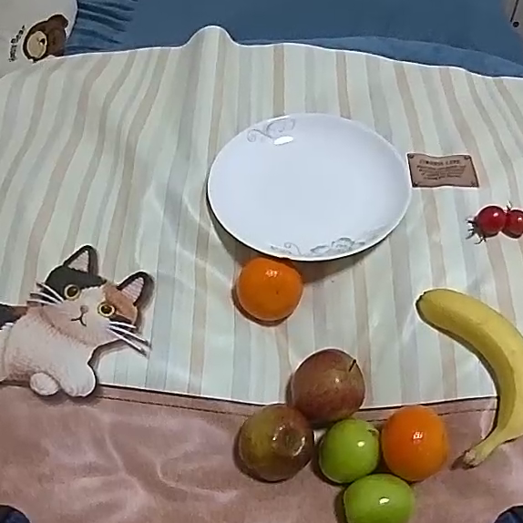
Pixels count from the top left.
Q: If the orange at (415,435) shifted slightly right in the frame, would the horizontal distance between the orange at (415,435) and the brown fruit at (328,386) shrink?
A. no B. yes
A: A. no
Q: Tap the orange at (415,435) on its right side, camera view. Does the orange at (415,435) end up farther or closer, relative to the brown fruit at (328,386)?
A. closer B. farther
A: A. closer
